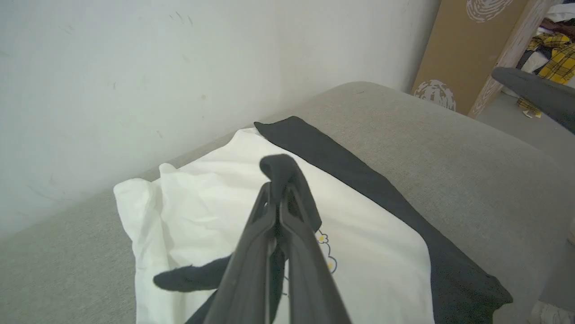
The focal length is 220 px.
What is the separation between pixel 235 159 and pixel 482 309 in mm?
357

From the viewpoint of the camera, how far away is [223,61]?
0.494 metres

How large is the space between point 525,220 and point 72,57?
0.708 metres

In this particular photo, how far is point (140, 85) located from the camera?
0.425 metres

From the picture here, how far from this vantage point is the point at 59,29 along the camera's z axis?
0.316m

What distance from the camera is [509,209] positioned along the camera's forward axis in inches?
11.05

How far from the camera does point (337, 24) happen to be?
2.033 feet

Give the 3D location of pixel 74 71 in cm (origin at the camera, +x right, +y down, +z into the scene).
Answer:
(-35.8, -14.2, 35.5)

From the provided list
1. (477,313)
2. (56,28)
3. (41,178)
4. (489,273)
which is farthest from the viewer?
(41,178)

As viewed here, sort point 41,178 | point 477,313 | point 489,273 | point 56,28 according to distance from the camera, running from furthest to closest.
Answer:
point 41,178 > point 56,28 > point 489,273 > point 477,313

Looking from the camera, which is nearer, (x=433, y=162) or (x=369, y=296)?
(x=369, y=296)

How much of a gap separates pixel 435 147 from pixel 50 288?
22.52 inches

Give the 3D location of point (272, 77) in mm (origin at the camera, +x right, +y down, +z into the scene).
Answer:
(-38, -211, 590)

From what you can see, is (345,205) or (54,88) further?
(54,88)

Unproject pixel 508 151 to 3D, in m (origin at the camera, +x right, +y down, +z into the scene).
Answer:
(0.377, -0.007, 0.358)

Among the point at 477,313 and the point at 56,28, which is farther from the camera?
the point at 56,28

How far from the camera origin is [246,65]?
52.9 cm

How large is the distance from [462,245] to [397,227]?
0.093m

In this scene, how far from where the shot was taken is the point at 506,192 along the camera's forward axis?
298mm

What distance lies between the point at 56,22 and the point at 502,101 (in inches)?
67.22

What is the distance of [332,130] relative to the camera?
0.424 m

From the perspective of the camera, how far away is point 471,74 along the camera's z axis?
79.4 centimetres

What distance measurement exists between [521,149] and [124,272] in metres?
0.622
